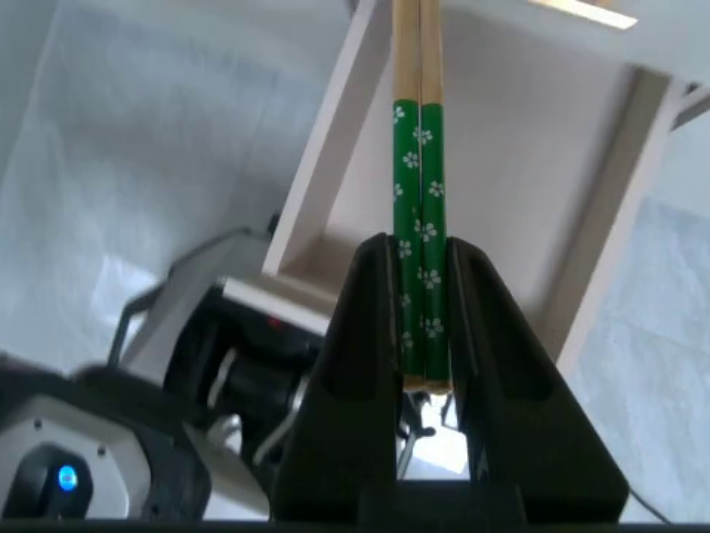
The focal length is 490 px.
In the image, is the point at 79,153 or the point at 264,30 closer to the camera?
the point at 264,30

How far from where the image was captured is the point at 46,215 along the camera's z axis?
4.041ft

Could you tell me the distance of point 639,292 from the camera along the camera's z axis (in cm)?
94.8

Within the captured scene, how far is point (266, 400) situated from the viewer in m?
0.93

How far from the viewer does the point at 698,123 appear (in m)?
0.54

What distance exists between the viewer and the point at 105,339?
4.069 ft

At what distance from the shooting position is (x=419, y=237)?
130 mm

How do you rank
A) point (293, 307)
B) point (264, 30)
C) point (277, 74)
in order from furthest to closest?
point (277, 74) → point (264, 30) → point (293, 307)

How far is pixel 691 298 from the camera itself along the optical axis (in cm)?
93.1

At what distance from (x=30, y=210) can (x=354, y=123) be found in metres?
1.01

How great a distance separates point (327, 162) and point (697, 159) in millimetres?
512

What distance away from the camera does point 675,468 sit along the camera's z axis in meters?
0.96

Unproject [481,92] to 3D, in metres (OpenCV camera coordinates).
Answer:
(0.173, -0.237, 0.649)

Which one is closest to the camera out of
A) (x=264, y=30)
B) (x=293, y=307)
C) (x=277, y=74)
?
(x=293, y=307)

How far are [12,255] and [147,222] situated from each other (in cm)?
39.3

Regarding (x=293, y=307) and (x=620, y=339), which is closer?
(x=293, y=307)

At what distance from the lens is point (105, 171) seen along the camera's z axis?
1181mm

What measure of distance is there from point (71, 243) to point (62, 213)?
0.245 ft

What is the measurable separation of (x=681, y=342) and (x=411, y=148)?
41.08 inches

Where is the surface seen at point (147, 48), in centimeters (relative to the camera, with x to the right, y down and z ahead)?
(-47.2, -49.8, 112.8)

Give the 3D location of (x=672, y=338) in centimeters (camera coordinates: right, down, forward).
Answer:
(64.4, 14.6, 94.0)

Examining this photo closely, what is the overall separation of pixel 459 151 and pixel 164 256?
796 millimetres
